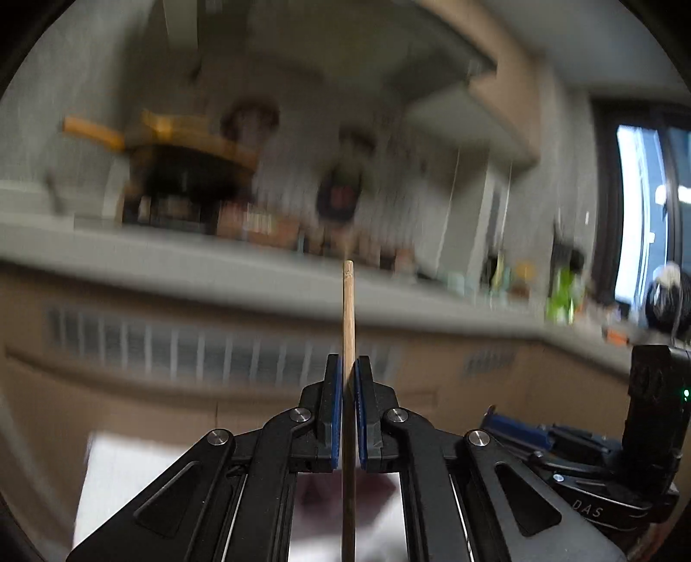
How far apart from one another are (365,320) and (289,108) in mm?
806

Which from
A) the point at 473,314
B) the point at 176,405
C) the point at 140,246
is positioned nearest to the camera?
the point at 140,246

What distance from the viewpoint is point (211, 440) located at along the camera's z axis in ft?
0.202

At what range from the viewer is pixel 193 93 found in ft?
1.932

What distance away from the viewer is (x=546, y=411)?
595 mm

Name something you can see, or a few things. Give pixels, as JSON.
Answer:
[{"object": "thin wooden chopstick", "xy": [348, 311]}]

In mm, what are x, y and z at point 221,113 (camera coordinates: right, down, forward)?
(-412, -590, 657)

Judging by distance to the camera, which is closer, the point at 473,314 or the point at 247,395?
the point at 247,395

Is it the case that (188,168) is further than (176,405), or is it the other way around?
(188,168)

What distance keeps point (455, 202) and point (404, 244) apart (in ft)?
1.097

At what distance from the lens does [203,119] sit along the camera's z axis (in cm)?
63.6

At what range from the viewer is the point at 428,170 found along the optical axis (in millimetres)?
1036

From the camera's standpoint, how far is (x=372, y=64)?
2.120ft

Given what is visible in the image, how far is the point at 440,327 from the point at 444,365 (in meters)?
0.094

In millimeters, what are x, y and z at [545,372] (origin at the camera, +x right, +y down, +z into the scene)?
(623, 250, 632)

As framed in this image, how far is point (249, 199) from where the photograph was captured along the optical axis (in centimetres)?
78.6

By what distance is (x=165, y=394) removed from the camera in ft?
0.938

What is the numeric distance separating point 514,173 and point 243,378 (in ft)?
4.373
